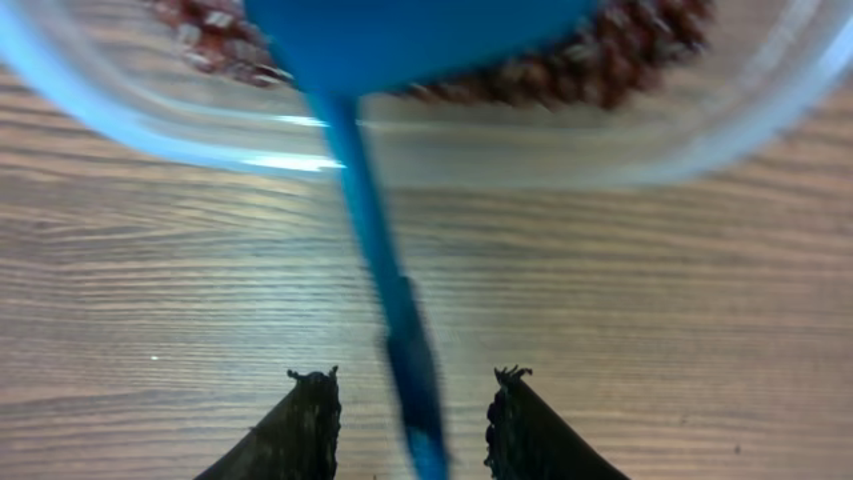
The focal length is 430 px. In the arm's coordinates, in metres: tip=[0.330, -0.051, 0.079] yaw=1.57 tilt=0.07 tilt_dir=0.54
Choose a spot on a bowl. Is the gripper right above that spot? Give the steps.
Bowl: pixel (196, 118)
Going straight down, the gripper lands at: (416, 224)
Gap right in the picture ≈ -0.046 m
Gap up in the picture ≈ 0.056 m
Picture right, in the arm's axes = (cos(yaw), sin(yaw)) = (cos(1.57), sin(1.57)) = (0.001, 1.000)
Picture up, in the arm's axes = (-sin(yaw), cos(yaw)) = (-1.000, 0.001)
Move = gap right · picture right + gap up · picture up = -0.046 · (0.001, 1.000) + 0.056 · (-1.000, 0.001) = (-0.056, -0.046) m
Target = tip + move = (0.330, -0.051) + (-0.056, -0.046) = (0.274, -0.097) m
Distance to move = √((-0.056)² + (-0.046)²) = 0.072 m
Lined up (within 0.02 m)? 0.072 ≥ 0.02, so no
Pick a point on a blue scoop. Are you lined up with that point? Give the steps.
Blue scoop: pixel (475, 34)
Going straight down, the gripper lands at: (416, 224)
Gap right in the picture ≈ 0.014 m
Gap up in the picture ≈ 0.070 m
Picture right, in the arm's axes = (cos(yaw), sin(yaw)) = (cos(1.57), sin(1.57)) = (0.001, 1.000)
Picture up, in the arm's axes = (-sin(yaw), cos(yaw)) = (-1.000, 0.001)
Move = gap right · picture right + gap up · picture up = 0.014 · (0.001, 1.000) + 0.070 · (-1.000, 0.001) = (-0.070, 0.014) m
Target = tip + move = (0.330, -0.051) + (-0.070, 0.014) = (0.260, -0.037) m
Distance to move = √((-0.070)² + 0.014²) = 0.071 m
Lined up (within 0.02 m)? 0.071 ≥ 0.02, so no
